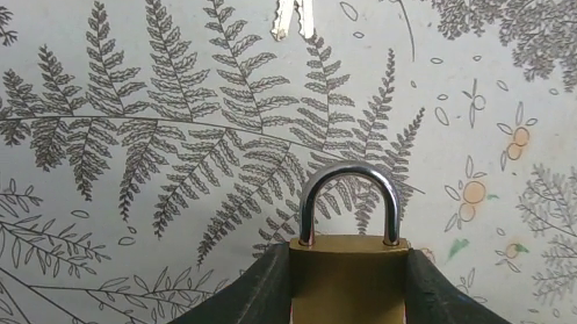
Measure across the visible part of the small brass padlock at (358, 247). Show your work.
Physical size ≈ 3.7 cm
Edge pixels: (290, 247), (409, 247)
Apparent size = 409 − 290 = 119 px
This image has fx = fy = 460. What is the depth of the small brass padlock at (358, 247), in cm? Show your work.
Distance from the camera = focal length × physical size ÷ apparent size = 460 × 3.7 ÷ 119 = 14.3 cm
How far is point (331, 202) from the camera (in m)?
0.186
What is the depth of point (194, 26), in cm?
15.1
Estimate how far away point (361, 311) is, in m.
0.144
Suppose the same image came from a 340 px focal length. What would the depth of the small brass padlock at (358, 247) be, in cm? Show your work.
Distance from the camera = focal length × physical size ÷ apparent size = 340 × 3.7 ÷ 119 = 10.6 cm
